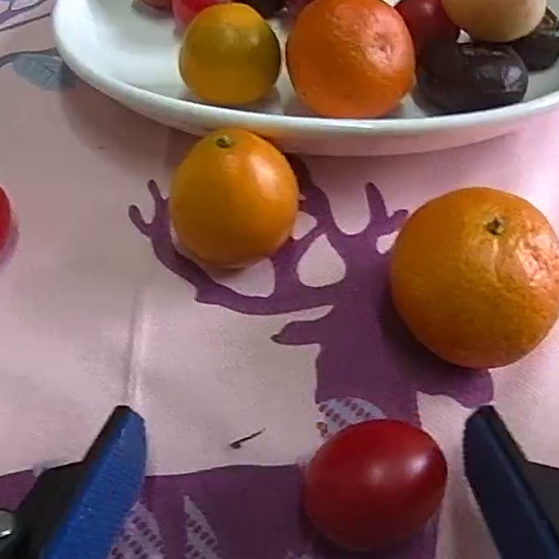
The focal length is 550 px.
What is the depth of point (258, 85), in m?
0.182
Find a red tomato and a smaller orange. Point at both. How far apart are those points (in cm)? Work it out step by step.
Red tomato: pixel (376, 484), depth ≈ 10.5 cm
Smaller orange: pixel (233, 197), depth ≈ 14.0 cm
Difference in the image plane ≈ 7.1 cm
Depth difference = 14.0 - 10.5 = 3.5 cm
Straight-line distance = √(difference in the image plane² + depth difference²) = √(7.1² + 3.5²) = 7.9 cm
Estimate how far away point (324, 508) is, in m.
0.110
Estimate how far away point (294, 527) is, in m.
0.122
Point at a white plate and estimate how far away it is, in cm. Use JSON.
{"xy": [133, 66], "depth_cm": 21.5}
